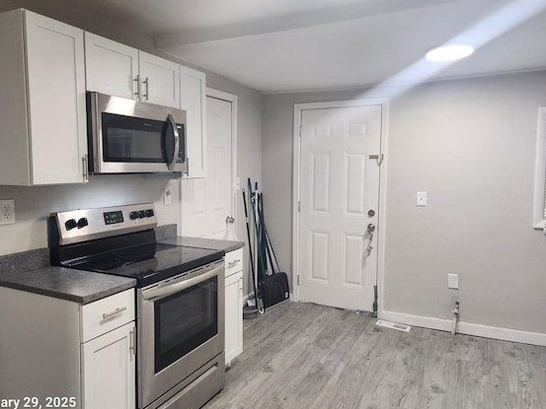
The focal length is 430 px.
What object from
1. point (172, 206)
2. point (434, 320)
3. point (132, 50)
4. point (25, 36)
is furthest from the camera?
point (434, 320)

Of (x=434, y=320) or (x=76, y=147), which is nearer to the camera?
(x=76, y=147)

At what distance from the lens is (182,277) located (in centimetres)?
220

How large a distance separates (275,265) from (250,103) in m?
1.69

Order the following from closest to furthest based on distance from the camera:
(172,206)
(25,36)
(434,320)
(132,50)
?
(25,36) → (132,50) → (172,206) → (434,320)

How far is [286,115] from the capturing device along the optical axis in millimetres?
4319

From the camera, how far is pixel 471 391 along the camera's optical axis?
2.71 metres

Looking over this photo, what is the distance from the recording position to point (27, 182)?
1.79m

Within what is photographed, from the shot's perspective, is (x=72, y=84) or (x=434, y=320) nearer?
(x=72, y=84)

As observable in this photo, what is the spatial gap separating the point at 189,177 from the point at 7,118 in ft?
3.91

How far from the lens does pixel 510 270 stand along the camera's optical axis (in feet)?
11.6

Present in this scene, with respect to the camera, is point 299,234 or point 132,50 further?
point 299,234

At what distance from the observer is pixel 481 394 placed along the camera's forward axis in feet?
8.80

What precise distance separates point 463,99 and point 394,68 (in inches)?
29.0

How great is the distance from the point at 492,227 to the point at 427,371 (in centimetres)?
135

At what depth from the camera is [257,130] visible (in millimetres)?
4352

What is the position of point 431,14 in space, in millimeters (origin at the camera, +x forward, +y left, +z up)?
(2162, -797, 958)

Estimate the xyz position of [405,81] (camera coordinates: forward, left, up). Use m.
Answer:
(3.72, -1.14, 1.07)

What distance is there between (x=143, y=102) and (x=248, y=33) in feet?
2.42

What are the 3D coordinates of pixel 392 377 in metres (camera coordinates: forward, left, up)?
(2.87, -0.79, -1.16)

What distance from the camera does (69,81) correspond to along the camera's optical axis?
194 centimetres

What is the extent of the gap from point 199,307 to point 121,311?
1.91 ft

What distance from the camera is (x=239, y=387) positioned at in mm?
2683
